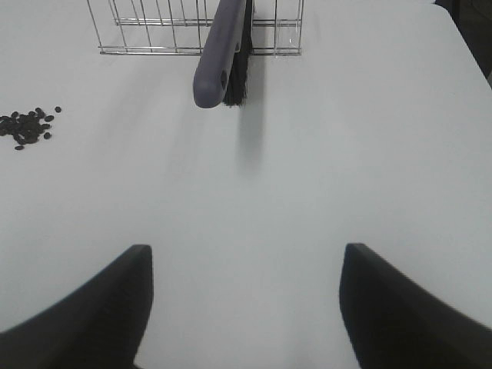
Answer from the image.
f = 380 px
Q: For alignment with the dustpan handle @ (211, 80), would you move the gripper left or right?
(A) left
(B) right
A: A
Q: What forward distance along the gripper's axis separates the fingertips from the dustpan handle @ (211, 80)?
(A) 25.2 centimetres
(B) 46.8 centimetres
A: A
